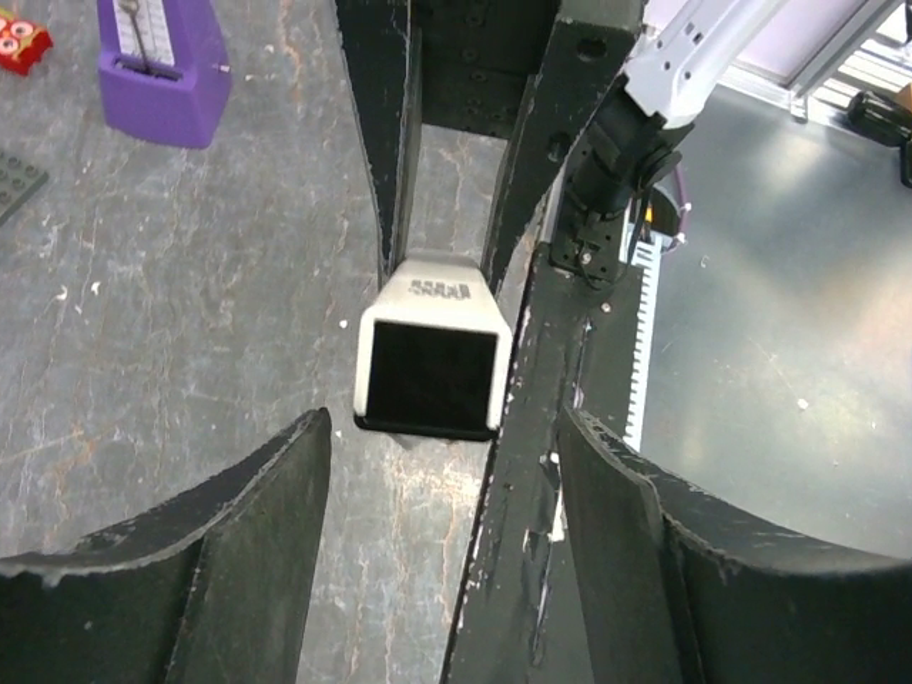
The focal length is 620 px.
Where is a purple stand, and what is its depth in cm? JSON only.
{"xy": [164, 107], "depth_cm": 53.4}
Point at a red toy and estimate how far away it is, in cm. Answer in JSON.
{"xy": [4, 42], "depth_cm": 55.4}
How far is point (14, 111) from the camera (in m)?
0.548
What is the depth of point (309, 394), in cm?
50.7
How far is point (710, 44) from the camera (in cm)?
45.7
